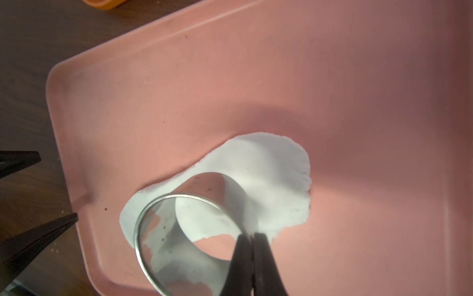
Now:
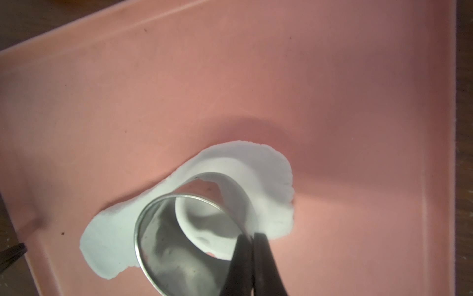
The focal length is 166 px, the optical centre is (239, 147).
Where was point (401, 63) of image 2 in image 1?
[420, 61]
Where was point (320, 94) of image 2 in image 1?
[339, 90]
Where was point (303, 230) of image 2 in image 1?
[319, 220]
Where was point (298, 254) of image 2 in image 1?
[314, 243]
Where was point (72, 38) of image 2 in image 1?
[127, 45]
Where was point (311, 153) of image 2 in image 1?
[328, 146]
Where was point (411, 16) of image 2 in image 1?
[431, 18]
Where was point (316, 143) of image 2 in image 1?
[334, 136]
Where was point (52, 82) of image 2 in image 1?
[109, 80]
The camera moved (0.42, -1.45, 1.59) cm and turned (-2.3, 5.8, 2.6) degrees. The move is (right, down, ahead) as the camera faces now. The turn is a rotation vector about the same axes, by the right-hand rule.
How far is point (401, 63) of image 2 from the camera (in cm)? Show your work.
Same point in image 1: (420, 61)
Lens distortion: small, but non-square pixels can throw off triangulation
Depth by eye ≈ 11.5 cm
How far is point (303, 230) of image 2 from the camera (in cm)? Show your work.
Same point in image 1: (319, 220)
Lens distortion: small, but non-square pixels can throw off triangulation
Depth by eye ≈ 14.2 cm
